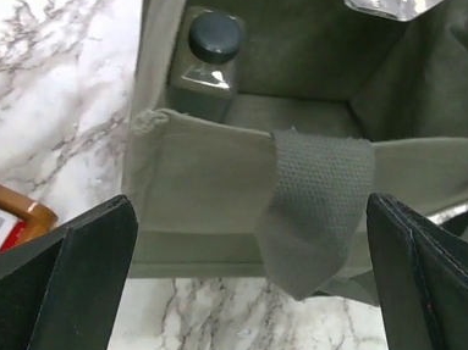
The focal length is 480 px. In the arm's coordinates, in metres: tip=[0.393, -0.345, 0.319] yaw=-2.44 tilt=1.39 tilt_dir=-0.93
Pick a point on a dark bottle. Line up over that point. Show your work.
Dark bottle: at (210, 66)
Where the gripper would land: (160, 335)
Offset right in the picture ≈ 0.002 m
Offset up in the picture ≈ 0.151 m
Picture right, in the arm's axes = (cos(yaw), sin(yaw)) = (cos(-2.44), sin(-2.44)) = (-0.764, -0.645)
Picture up, in the arm's axes = (-sin(yaw), cos(yaw)) = (0.645, -0.764)
Move = offset right × picture right + offset up × picture up = 0.002 × (-0.764, -0.645) + 0.151 × (0.645, -0.764) = (0.096, -0.117) m
New position = tip + move = (0.393, -0.345) + (0.096, -0.117) = (0.489, -0.462) m
Distance to move = √(0.096² + (-0.117)²) = 0.151 m
Lined up before the move (within 0.02 m)? 0.151 ≥ 0.02, so no
